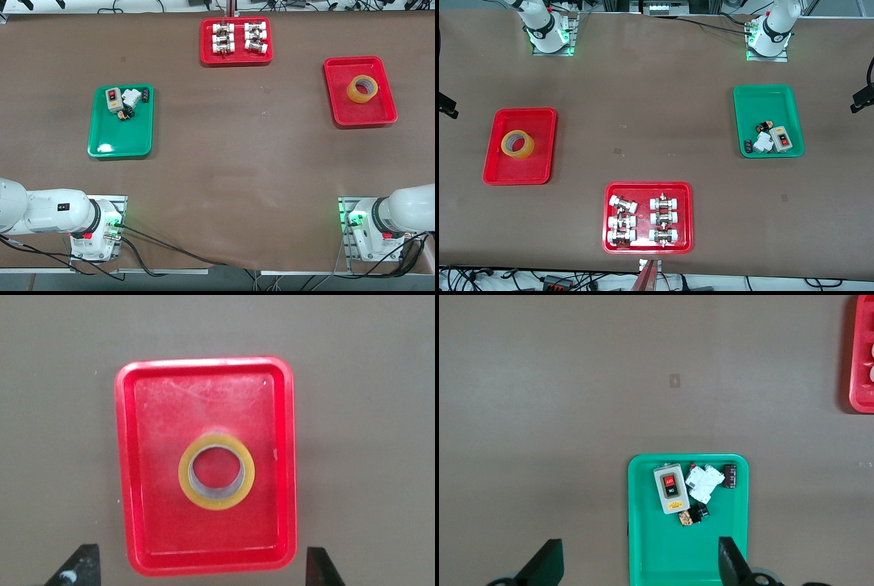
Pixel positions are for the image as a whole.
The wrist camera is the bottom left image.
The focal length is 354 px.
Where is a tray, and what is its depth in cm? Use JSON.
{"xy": [155, 544], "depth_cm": 57.3}
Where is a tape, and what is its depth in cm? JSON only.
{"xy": [216, 500], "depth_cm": 52.0}
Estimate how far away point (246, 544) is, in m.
0.58
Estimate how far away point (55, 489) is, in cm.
56.0
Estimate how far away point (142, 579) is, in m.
0.58
